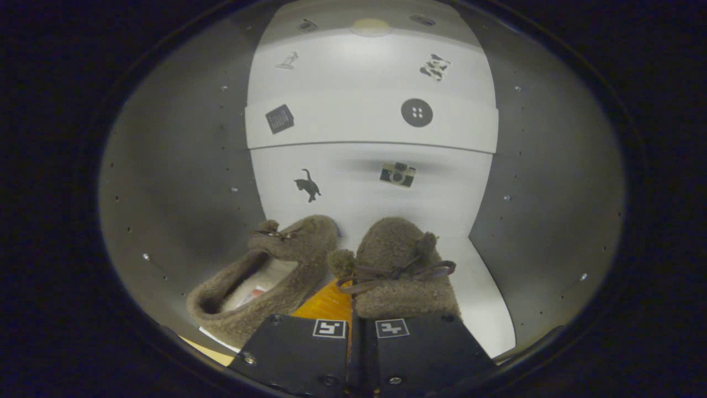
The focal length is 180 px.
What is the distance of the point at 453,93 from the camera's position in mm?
161

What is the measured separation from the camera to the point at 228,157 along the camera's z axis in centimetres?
18.0

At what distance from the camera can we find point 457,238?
257 mm

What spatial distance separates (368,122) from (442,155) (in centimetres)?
10.5

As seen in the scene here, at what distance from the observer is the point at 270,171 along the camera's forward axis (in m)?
0.237

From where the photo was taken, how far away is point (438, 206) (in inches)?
9.35

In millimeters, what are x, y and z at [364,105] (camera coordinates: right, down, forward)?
(7, -130, 183)

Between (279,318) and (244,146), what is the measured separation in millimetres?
252

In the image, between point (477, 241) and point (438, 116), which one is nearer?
point (438, 116)

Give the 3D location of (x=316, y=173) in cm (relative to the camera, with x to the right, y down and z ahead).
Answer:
(-5.7, -4.2, 23.3)

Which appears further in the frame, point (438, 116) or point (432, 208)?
point (432, 208)

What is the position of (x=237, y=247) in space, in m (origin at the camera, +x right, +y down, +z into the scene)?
(-0.169, 0.074, 0.198)

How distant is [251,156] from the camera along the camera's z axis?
0.228 metres

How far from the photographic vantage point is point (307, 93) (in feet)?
0.587

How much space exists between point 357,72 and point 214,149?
206 millimetres

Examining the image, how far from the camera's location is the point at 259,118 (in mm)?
196

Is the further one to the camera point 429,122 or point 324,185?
point 324,185

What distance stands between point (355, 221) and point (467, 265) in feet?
0.588

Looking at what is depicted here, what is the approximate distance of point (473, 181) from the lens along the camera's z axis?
0.215 m

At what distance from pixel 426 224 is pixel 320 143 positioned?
20.0cm

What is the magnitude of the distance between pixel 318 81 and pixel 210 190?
20.3 cm
